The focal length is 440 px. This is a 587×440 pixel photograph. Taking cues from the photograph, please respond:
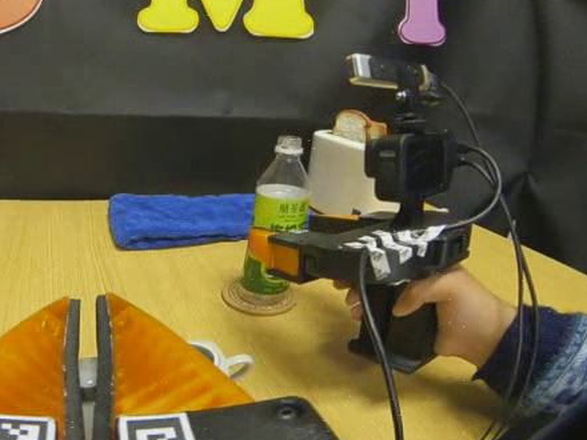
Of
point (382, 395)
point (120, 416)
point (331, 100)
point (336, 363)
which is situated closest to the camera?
point (120, 416)

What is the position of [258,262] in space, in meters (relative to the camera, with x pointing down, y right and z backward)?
(0.050, -0.036, -0.461)

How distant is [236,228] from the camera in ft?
2.12

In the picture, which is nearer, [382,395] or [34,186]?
[382,395]

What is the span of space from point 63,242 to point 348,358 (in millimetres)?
420

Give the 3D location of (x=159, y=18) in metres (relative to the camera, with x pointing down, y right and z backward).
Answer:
(-0.392, -0.208, -0.628)

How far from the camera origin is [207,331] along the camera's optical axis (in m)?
0.43

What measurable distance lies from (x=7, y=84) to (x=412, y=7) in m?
0.85

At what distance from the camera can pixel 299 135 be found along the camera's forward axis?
0.81 m

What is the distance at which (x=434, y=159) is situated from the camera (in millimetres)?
306

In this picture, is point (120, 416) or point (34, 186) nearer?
point (120, 416)

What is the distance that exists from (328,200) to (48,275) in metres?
0.48

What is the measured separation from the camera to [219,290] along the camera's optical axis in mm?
512

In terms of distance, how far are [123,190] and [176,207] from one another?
0.13 m

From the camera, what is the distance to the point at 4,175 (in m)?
0.61

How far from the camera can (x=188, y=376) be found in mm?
106

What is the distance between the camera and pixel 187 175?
74.8 centimetres

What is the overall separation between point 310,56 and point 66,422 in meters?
0.80

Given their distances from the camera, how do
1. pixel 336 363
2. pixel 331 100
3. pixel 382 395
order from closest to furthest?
pixel 382 395, pixel 336 363, pixel 331 100

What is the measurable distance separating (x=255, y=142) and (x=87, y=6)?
41.1 centimetres

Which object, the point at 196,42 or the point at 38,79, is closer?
the point at 38,79

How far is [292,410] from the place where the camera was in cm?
9.0

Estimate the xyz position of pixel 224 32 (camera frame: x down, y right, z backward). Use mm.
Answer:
(-371, -102, -685)
